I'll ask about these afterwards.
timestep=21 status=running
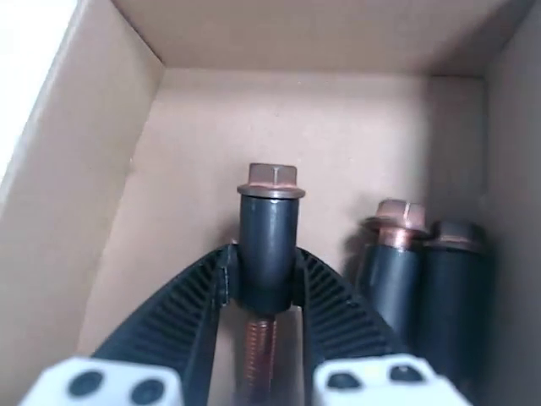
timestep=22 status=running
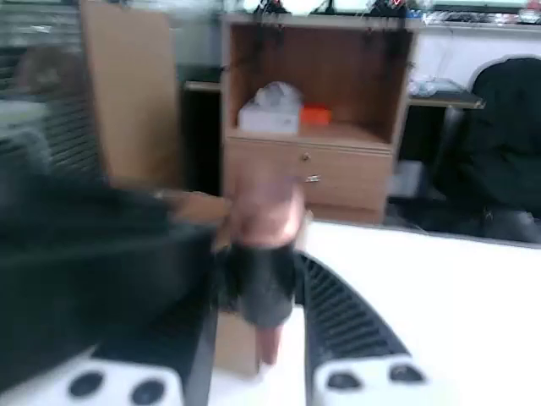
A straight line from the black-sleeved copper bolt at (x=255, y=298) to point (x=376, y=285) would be 0.237m long.
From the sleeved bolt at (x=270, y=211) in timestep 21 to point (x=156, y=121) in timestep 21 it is 0.102m.
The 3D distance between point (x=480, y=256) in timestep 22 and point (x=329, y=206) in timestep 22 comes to 0.868m.
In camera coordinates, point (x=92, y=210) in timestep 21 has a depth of 0.171m.
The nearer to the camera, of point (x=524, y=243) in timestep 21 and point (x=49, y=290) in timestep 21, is point (x=524, y=243) in timestep 21.
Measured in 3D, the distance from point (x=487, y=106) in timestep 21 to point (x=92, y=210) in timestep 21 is 0.177m.
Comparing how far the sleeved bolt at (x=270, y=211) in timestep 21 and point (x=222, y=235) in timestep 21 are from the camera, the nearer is the sleeved bolt at (x=270, y=211) in timestep 21.
